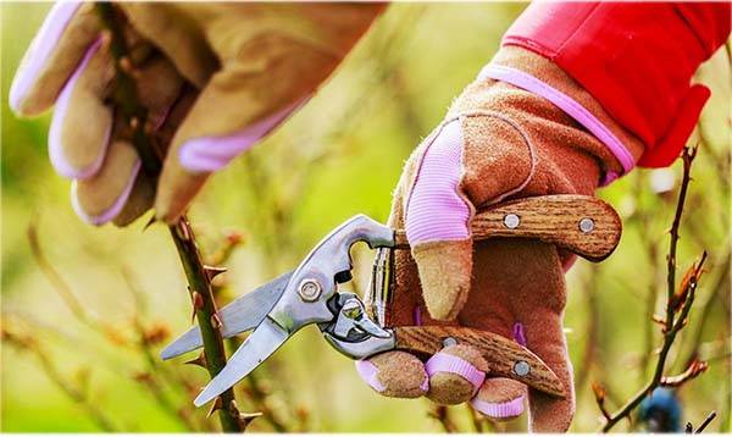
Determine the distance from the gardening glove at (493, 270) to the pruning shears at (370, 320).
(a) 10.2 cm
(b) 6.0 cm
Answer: b
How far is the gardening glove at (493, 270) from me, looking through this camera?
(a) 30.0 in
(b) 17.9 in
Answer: a
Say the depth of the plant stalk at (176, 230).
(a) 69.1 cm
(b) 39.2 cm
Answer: a
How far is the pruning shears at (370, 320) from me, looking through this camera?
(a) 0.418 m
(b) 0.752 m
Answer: b
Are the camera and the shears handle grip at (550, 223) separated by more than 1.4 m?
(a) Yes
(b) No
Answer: b
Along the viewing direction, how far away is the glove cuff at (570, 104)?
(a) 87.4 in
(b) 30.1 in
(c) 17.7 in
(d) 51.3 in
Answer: b
